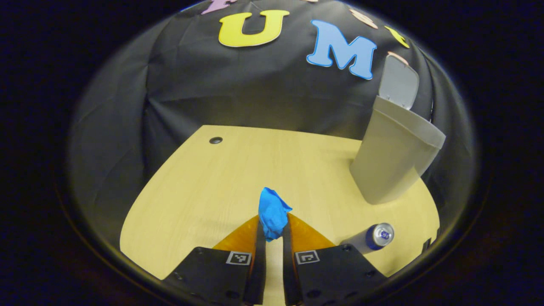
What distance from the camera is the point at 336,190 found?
482 mm

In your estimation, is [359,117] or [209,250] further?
[359,117]

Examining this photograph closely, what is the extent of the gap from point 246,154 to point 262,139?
5.62 inches

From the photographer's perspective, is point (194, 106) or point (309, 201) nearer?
point (309, 201)

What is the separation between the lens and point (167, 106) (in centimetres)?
60.7

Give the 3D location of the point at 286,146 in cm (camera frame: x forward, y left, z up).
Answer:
(66.5, -6.2, 5.2)

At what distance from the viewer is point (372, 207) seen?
15.66 inches

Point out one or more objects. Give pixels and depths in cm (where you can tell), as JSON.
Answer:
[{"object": "blue pop can", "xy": [369, 239]}, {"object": "crumpled blue paper", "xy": [272, 212], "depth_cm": 12.0}, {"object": "wooden desktop", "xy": [238, 170], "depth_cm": 53.5}, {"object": "grey bin", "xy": [393, 161]}]

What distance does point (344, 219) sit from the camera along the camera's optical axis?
0.371 metres

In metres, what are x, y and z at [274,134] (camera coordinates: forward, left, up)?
(0.749, -0.002, 0.137)

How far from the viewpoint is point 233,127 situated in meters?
0.773

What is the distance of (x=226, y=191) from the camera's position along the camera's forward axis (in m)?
0.452

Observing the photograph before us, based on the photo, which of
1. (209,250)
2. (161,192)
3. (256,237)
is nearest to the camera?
(209,250)

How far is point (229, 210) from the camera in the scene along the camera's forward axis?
0.389 metres

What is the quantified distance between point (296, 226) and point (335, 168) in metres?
0.531

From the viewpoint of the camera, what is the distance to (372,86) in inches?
18.88

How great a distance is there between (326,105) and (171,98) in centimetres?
88.5

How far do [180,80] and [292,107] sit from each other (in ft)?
2.118
